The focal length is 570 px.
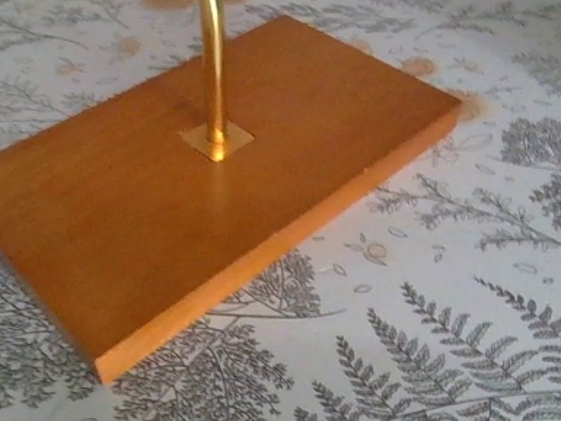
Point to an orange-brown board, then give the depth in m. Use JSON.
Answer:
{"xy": [197, 182], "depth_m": 0.239}

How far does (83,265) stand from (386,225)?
128mm

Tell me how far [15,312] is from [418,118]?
198mm

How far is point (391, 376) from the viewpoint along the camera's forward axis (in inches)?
7.83

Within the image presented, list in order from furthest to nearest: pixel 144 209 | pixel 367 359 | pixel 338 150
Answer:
pixel 338 150 > pixel 144 209 > pixel 367 359

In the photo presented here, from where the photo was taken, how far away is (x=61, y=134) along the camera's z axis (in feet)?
0.847

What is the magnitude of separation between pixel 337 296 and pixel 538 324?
0.244 feet

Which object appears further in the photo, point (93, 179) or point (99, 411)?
point (93, 179)

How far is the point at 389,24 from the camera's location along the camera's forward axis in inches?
14.89

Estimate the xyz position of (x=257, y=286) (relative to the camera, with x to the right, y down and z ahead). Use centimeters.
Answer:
(-1.0, 3.0, 22.4)

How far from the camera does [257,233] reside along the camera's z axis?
22.0 cm

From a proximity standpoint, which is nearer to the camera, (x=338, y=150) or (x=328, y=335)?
(x=328, y=335)

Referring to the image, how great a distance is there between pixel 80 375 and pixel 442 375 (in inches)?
4.99

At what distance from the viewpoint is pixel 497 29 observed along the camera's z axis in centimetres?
37.7

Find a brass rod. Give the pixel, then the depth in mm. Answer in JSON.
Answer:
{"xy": [209, 37], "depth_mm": 220}

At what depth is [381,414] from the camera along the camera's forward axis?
7.43 inches

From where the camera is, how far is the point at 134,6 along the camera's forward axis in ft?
1.268

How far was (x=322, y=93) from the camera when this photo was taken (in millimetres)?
289

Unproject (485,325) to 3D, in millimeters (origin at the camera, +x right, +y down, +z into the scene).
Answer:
(76, 43, 217)
